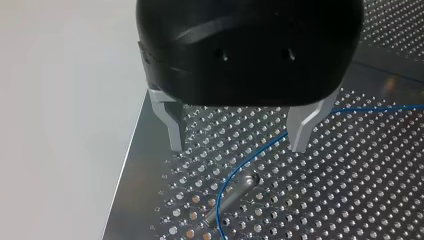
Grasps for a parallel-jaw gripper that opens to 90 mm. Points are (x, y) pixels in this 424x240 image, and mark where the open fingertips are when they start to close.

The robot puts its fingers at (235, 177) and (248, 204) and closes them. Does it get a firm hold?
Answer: Yes

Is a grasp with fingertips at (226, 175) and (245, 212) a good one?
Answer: Yes

